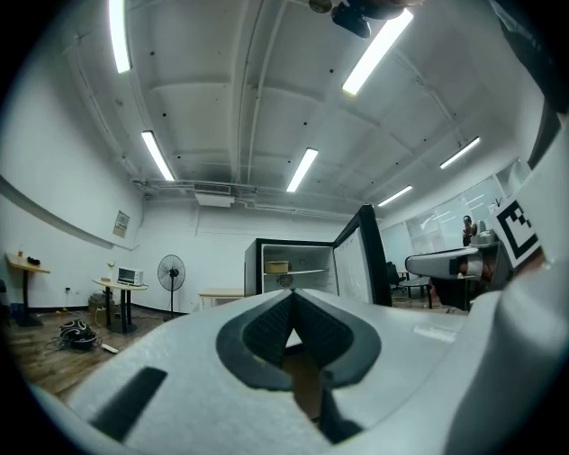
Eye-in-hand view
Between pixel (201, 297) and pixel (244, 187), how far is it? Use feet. around 8.5 ft
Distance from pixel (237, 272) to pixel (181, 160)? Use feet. around 9.7 ft
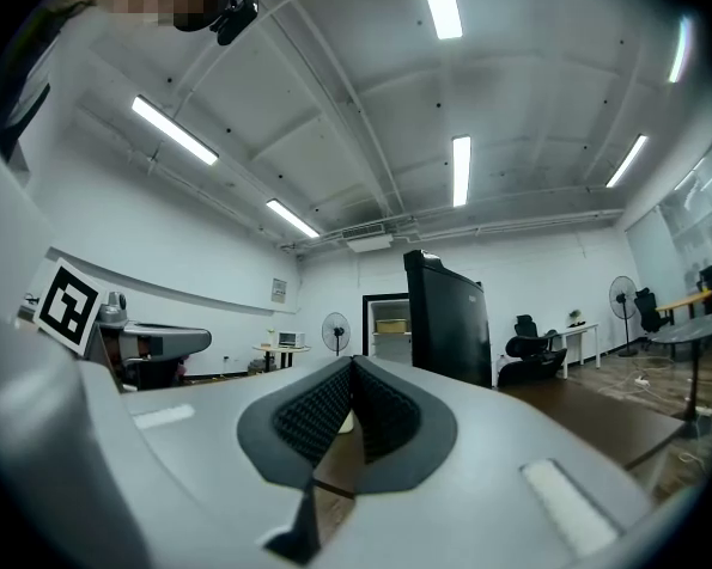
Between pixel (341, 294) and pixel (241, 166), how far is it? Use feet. around 10.2 ft
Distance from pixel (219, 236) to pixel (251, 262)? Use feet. around 2.7 ft
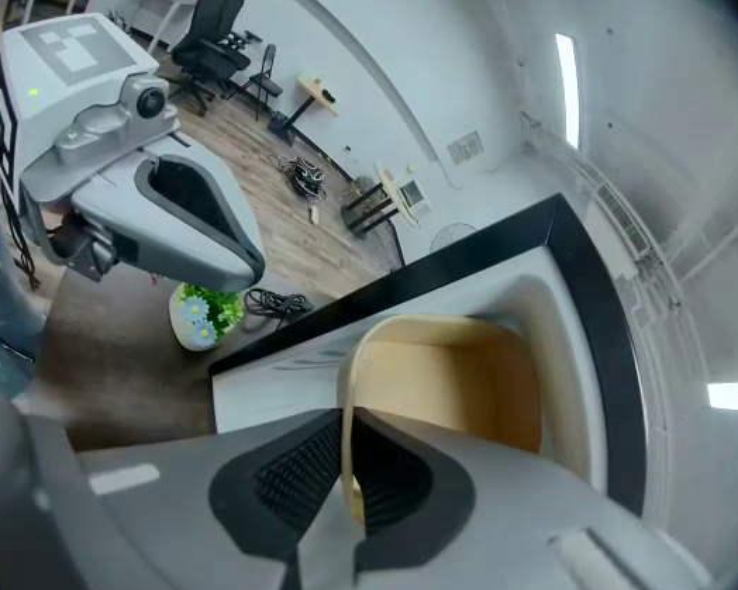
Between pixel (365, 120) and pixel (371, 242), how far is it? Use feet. around 5.8 ft
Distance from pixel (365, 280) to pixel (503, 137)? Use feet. around 10.2 ft
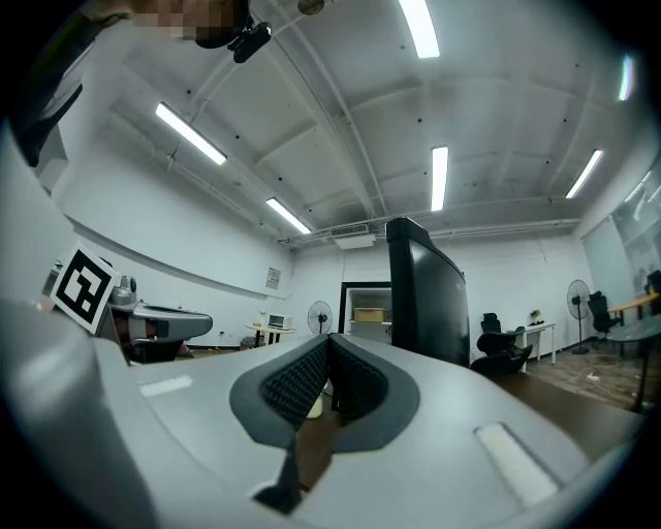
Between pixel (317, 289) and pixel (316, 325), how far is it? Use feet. around 3.4 ft
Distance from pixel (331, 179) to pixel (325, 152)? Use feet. around 1.8 ft
